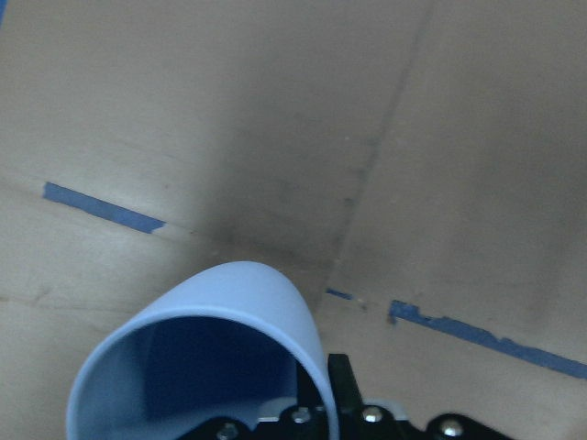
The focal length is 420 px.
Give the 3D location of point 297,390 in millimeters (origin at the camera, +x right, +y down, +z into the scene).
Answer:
(0, 53, 132)

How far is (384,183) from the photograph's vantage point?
25.2cm

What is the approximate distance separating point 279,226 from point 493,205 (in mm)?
130

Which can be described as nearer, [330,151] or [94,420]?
[94,420]

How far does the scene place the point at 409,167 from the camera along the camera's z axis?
0.825 feet

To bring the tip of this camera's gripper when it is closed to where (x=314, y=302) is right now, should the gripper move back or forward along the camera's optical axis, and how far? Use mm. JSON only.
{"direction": "forward", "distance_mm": 99}

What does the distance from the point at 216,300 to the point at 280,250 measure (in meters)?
0.12

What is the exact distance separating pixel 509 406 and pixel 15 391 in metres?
0.31

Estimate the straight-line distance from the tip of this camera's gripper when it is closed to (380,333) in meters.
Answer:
0.11

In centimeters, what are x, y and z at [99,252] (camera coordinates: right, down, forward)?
(-11.9, 2.0, 25.4)

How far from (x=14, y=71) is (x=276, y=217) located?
172 millimetres

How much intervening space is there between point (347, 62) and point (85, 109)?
0.15 m

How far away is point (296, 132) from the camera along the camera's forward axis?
0.25 m

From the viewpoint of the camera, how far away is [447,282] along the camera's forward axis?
0.26m

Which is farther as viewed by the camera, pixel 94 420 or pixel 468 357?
pixel 468 357

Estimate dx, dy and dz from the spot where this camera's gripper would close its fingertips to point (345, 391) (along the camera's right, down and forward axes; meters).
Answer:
(0.003, -0.006, -0.032)

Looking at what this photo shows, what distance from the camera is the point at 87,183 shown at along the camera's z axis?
25.0 cm

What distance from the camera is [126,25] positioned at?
24.0cm

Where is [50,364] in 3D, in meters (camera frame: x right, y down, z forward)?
(-0.153, 0.090, 0.262)

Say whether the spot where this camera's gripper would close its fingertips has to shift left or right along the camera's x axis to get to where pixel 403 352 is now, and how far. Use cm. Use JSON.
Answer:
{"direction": "right", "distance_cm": 5.4}

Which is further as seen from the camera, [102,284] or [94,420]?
[102,284]

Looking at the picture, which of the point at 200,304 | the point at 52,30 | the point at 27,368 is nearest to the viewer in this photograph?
the point at 200,304

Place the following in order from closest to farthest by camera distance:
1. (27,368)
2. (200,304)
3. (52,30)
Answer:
1. (200,304)
2. (52,30)
3. (27,368)

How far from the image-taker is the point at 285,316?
14.7 cm

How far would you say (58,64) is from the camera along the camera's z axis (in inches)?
9.50

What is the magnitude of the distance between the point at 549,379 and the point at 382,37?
9.31 inches

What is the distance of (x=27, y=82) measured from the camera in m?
0.24
